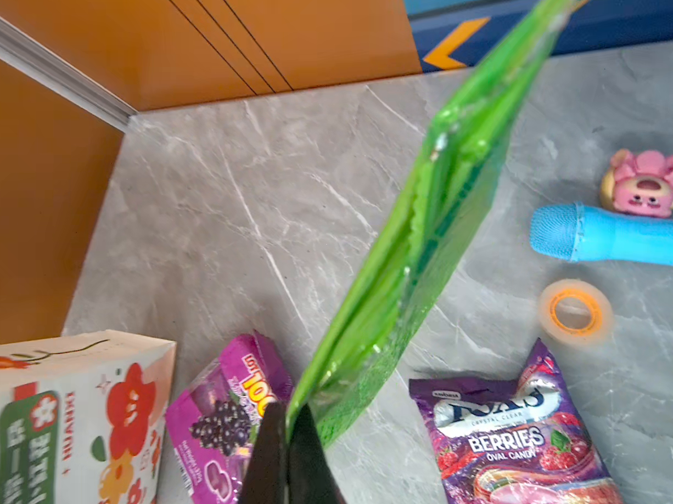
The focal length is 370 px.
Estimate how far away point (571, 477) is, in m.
0.273
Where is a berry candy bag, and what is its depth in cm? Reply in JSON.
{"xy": [531, 488], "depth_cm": 28.7}
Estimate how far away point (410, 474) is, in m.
0.353
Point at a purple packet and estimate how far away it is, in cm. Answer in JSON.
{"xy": [217, 413], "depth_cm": 40.3}
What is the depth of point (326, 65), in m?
0.523
